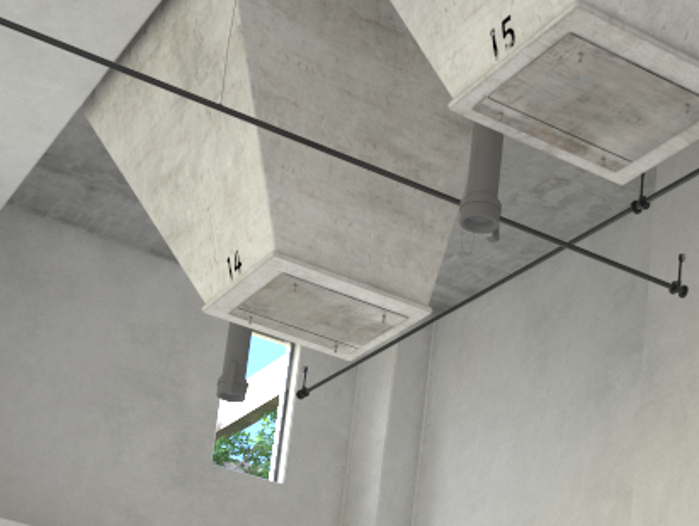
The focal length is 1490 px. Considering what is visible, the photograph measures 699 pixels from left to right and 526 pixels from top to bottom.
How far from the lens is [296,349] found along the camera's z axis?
1692cm

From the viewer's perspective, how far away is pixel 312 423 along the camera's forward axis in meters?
16.6

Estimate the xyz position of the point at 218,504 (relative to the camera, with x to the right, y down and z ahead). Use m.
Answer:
(-1.38, 2.50, 15.66)

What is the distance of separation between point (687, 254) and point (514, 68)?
497 centimetres

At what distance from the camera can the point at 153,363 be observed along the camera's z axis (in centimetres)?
1587

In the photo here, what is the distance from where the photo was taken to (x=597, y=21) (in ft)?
24.8

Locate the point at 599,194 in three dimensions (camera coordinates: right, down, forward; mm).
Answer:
(2286, -590, 14203)

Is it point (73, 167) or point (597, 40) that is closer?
point (597, 40)

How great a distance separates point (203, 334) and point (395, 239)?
6.31m

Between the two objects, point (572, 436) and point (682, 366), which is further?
point (572, 436)

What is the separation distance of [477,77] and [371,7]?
9.37 feet

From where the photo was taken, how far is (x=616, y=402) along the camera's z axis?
43.9 feet

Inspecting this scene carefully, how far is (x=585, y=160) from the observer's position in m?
8.63

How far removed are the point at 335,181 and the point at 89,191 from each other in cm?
559

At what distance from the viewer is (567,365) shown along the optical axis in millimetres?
14275

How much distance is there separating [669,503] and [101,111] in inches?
213

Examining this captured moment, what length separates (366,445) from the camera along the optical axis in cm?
1638

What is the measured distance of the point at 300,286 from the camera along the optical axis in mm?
10110

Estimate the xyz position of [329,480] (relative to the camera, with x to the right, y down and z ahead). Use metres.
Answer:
(-0.22, 2.36, 16.42)

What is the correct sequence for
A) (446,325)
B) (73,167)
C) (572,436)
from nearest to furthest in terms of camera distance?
(572,436) → (73,167) → (446,325)

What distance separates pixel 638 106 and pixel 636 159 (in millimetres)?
506

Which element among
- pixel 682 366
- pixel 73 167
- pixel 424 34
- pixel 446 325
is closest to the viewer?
pixel 424 34

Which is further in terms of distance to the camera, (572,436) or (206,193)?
(572,436)
